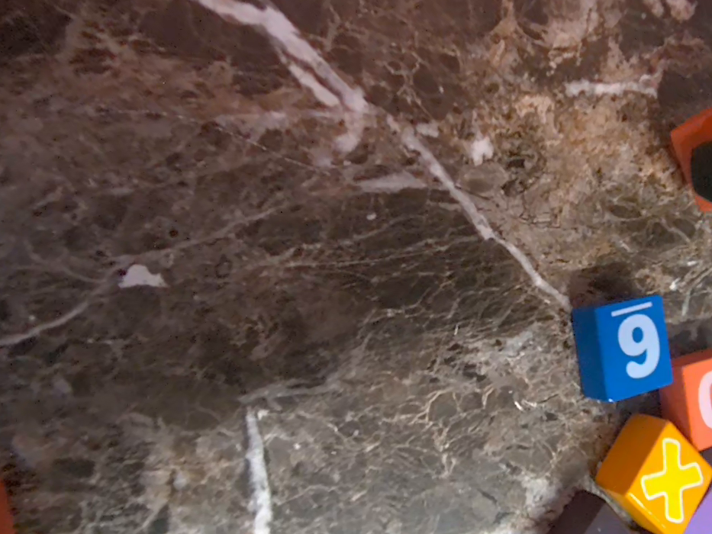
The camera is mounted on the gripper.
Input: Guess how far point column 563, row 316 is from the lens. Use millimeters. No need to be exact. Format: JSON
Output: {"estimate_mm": 166}
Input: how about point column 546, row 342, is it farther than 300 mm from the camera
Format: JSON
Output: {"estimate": false}
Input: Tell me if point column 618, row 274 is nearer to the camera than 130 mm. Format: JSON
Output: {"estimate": false}
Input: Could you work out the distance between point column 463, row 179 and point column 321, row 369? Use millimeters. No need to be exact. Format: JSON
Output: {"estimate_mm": 70}
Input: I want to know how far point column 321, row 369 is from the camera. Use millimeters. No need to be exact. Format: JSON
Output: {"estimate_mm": 150}
